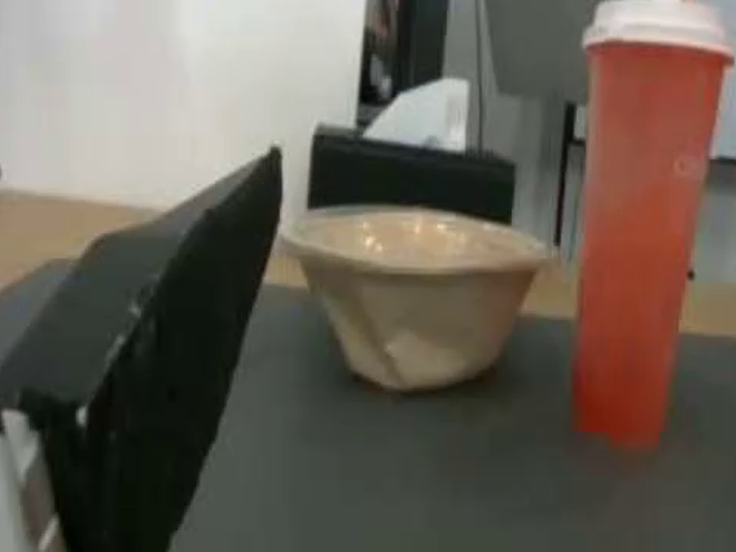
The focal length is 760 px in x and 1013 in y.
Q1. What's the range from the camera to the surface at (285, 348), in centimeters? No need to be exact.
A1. 52

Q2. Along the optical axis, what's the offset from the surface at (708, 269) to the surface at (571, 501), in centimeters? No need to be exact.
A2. -257

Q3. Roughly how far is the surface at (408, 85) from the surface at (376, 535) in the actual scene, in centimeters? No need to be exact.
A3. 75

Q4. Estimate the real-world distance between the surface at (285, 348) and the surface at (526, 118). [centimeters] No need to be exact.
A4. 264

